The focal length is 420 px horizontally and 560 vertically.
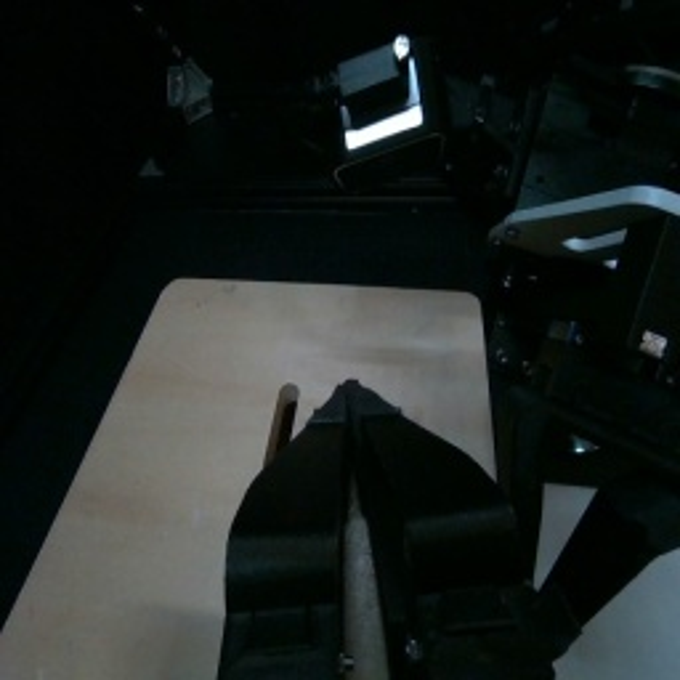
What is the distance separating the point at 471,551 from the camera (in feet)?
0.23

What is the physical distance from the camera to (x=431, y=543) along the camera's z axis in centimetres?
7.1

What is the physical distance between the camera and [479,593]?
71 mm

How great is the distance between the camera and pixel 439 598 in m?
0.07
